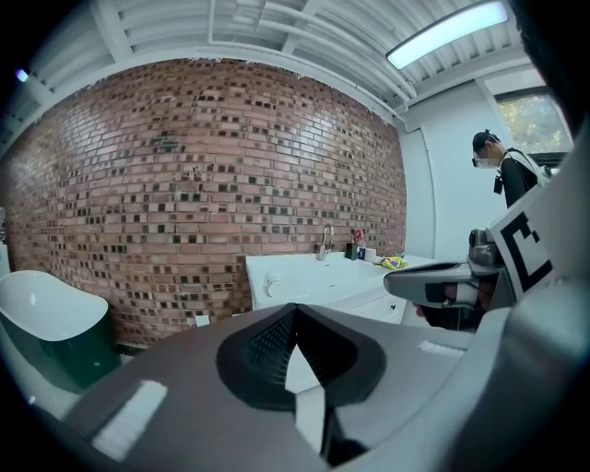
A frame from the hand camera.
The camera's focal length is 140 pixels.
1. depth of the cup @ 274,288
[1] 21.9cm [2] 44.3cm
[2] 44.3cm
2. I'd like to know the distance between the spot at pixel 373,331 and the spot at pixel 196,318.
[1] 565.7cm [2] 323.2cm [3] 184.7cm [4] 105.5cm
[4] 105.5cm
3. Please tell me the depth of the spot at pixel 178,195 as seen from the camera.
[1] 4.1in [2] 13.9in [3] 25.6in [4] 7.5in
[3] 25.6in
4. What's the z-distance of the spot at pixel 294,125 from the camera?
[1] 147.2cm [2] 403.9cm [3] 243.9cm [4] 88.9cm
[4] 88.9cm
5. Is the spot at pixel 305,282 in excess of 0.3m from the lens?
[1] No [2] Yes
[2] Yes
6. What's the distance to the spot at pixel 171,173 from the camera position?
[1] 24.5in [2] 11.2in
[1] 24.5in
